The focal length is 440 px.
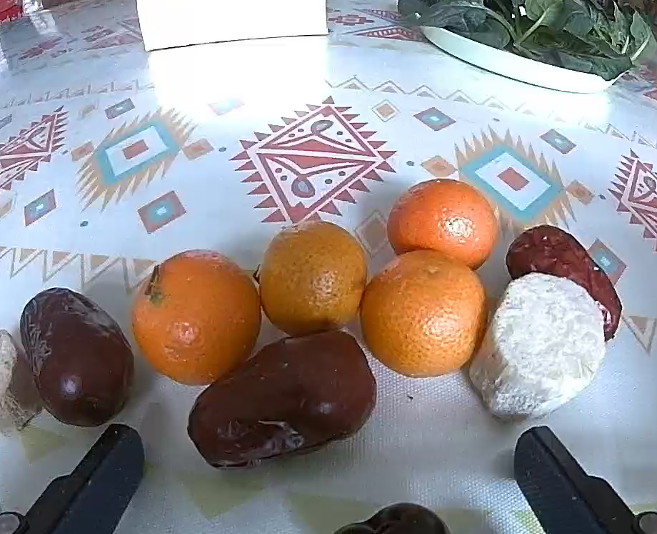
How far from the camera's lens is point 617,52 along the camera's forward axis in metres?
0.222

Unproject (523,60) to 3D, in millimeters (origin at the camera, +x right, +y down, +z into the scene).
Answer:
(120, -131, 235)

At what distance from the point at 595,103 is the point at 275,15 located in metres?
0.231

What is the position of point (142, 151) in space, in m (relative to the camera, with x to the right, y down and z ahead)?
(-0.092, -0.058, 0.199)

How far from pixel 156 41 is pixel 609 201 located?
310 mm

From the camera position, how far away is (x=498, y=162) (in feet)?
0.630

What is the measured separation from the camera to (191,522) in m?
0.095

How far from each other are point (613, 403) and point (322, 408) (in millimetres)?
96

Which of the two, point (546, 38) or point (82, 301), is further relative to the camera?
point (546, 38)

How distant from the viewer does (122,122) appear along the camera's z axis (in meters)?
0.220

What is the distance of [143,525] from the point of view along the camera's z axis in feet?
0.306

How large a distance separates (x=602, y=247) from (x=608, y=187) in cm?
4.9

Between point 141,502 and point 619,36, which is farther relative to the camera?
point 619,36

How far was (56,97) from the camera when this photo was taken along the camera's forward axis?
25.6 cm

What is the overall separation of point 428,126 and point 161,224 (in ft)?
0.445

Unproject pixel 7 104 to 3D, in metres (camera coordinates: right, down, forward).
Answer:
(-0.253, -0.134, 0.263)

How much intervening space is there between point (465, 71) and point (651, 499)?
0.259m

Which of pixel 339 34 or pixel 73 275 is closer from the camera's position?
pixel 73 275

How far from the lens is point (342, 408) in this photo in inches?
3.68

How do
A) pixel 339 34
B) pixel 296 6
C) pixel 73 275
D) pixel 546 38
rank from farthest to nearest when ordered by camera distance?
pixel 339 34 > pixel 296 6 > pixel 546 38 > pixel 73 275

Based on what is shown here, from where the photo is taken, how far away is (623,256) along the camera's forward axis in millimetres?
155

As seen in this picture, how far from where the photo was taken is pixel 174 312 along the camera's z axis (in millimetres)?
101

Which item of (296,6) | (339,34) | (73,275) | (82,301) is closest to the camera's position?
(82,301)
